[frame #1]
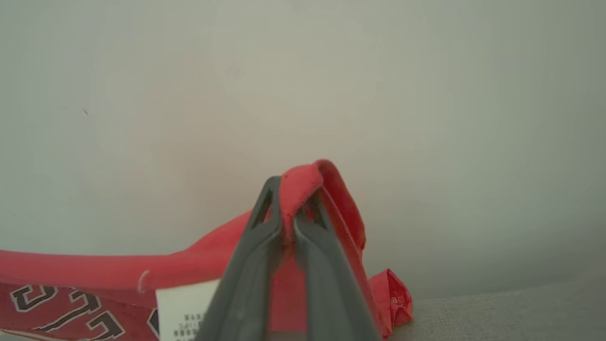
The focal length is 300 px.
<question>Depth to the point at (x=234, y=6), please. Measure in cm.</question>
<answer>approx. 30.3cm</answer>
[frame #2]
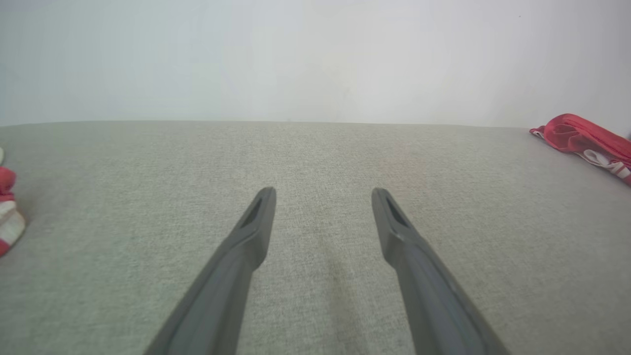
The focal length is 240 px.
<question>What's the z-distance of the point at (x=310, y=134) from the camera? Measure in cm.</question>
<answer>approx. 29.7cm</answer>
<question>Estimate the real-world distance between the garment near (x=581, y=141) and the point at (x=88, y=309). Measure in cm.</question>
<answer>approx. 57.8cm</answer>
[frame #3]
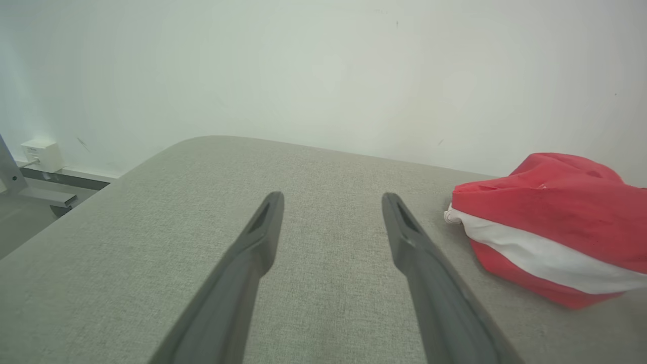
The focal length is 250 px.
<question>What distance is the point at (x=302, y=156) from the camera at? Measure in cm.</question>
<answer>approx. 43.1cm</answer>
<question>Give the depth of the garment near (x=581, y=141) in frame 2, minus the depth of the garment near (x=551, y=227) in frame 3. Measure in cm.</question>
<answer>13.5cm</answer>
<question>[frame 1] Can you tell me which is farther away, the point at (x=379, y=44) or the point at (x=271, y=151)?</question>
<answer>the point at (x=271, y=151)</answer>
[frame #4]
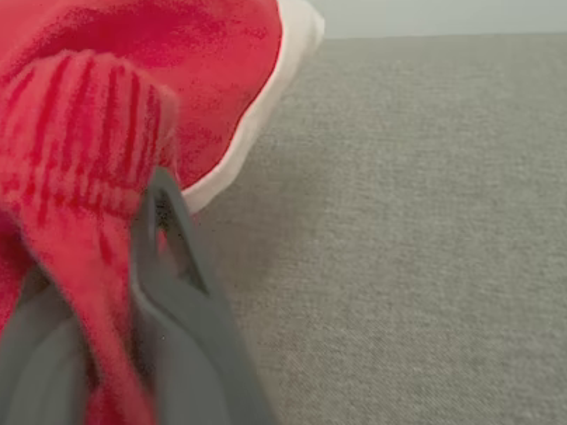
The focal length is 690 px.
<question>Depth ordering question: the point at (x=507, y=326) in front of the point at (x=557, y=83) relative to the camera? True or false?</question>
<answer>true</answer>
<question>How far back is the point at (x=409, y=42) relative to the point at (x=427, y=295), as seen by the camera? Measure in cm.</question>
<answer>approx. 17.3cm</answer>
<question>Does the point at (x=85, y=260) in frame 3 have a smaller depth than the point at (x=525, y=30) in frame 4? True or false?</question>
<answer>true</answer>
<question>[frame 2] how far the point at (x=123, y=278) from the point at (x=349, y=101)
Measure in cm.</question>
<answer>approx. 50.4cm</answer>
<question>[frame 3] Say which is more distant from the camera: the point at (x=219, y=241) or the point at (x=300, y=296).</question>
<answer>the point at (x=219, y=241)</answer>
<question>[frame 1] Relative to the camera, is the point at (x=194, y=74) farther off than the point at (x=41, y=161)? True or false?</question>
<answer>false</answer>
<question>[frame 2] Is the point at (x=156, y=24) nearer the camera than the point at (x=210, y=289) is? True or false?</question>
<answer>false</answer>
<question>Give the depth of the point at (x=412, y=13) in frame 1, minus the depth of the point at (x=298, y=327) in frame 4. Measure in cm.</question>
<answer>6.4cm</answer>
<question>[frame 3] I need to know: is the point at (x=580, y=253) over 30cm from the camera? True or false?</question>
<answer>false</answer>
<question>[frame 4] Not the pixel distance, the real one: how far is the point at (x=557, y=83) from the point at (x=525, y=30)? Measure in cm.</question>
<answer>approx. 25.1cm</answer>
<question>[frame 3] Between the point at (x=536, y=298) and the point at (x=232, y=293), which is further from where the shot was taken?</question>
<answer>the point at (x=536, y=298)</answer>
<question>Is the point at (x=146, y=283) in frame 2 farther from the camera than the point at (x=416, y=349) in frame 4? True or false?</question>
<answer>false</answer>
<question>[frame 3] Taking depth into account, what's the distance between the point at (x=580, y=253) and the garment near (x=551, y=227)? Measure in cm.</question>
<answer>approx. 2.8cm</answer>
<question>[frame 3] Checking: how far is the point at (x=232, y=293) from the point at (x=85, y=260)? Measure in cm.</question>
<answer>approx. 24.9cm</answer>
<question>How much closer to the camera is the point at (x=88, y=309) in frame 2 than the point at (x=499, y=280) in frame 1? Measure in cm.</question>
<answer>28.4cm</answer>
